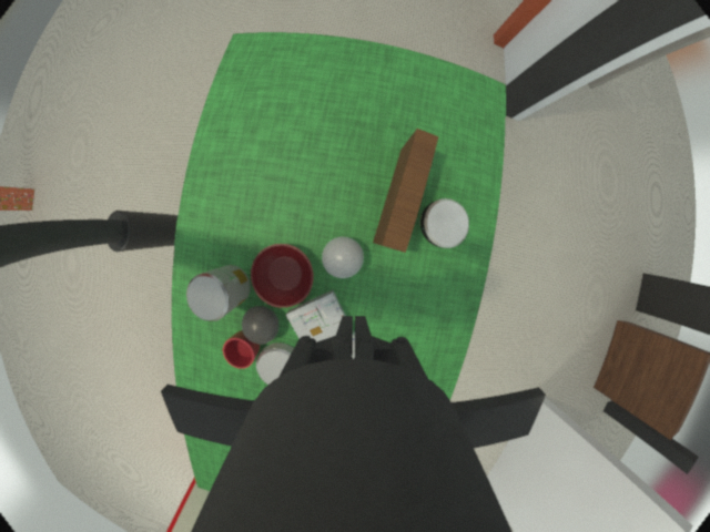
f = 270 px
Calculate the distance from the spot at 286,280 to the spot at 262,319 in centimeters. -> 8 centimeters
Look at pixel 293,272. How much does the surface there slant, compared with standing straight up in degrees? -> 90 degrees
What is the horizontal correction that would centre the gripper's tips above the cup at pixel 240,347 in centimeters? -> 24 centimeters
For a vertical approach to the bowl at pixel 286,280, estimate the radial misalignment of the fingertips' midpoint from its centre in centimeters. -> 10 centimeters
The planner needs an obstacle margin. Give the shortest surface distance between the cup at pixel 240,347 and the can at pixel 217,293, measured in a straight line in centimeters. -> 5 centimeters
